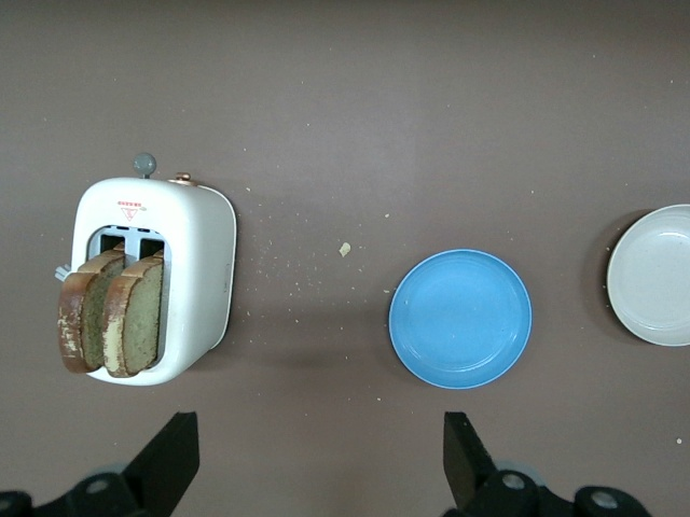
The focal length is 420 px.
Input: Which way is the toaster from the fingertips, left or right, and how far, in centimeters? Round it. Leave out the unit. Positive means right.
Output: -16
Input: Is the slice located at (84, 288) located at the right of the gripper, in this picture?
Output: no
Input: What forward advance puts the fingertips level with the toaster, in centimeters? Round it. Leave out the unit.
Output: 27
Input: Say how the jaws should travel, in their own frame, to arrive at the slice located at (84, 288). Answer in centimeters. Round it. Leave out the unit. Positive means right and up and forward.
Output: -22, 2, 20
